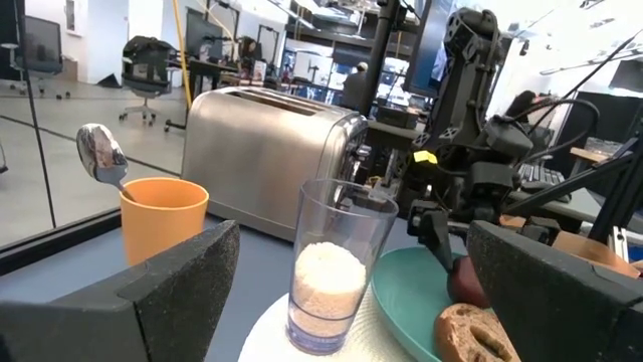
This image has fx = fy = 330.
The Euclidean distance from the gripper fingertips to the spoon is 0.27 m.
